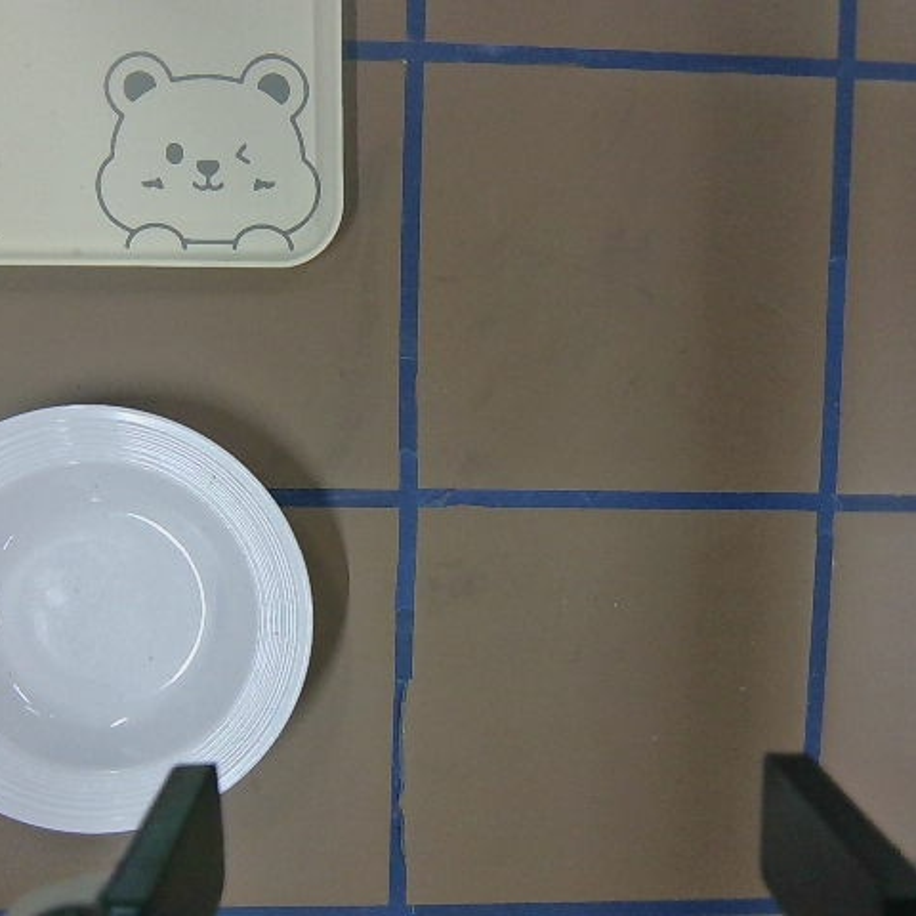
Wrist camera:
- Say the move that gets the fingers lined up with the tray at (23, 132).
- 8.6 inches left, 7.6 inches up
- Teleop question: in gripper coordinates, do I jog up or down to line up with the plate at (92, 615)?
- down
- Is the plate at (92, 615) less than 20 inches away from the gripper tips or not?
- yes
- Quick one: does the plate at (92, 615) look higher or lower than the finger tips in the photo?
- higher
